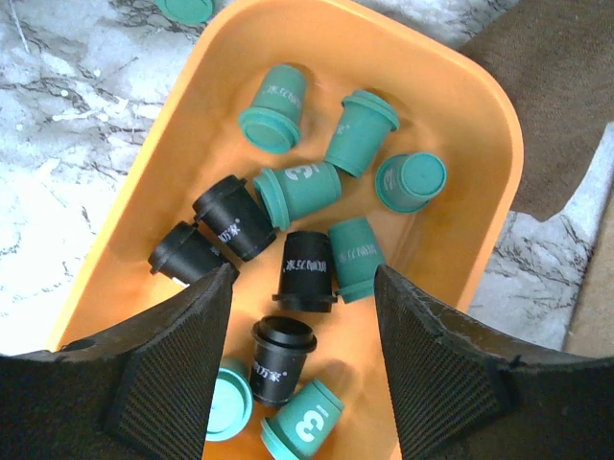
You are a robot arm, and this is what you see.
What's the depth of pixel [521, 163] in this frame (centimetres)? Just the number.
17.6
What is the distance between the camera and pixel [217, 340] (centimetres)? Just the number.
12.3
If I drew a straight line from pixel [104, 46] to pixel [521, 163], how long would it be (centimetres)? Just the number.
25.3
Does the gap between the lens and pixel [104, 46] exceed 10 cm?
yes
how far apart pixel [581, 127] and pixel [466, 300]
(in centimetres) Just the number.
11.6
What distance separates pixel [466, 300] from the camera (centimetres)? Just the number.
17.1
